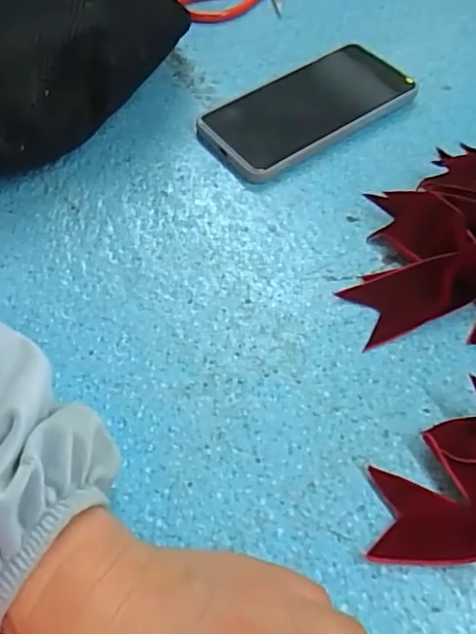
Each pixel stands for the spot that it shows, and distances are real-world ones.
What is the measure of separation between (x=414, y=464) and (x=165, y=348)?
0.142m

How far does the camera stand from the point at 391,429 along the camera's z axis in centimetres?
32.3

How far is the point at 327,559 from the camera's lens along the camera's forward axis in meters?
0.291

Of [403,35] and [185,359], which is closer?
[185,359]

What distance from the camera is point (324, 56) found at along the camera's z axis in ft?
1.542

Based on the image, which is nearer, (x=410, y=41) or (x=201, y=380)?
(x=201, y=380)

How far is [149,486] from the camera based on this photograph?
1.003ft

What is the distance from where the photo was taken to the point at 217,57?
483 millimetres

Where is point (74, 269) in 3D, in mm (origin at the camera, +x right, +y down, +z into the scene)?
(-102, -30, 373)

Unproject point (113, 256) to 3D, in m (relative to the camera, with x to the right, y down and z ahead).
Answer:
(-0.078, -0.039, 0.378)

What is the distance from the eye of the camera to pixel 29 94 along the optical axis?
1.152 feet

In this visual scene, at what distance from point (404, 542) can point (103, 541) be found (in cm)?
13.7

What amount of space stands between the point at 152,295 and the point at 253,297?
60 millimetres

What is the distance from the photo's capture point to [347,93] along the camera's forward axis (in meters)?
0.438

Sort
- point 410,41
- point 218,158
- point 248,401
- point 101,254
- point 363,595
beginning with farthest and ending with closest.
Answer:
point 410,41
point 218,158
point 101,254
point 248,401
point 363,595

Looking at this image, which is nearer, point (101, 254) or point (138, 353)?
point (138, 353)

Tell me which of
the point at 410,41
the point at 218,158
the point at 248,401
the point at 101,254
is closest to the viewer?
the point at 248,401

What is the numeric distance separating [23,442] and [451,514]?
0.193 m

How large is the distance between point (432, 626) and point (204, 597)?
11.1 centimetres

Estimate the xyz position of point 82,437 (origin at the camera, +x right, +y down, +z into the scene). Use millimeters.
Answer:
(-65, 50, 261)

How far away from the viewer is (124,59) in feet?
1.274

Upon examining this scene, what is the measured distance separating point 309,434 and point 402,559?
0.068 m

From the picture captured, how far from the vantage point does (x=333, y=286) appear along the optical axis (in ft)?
1.206
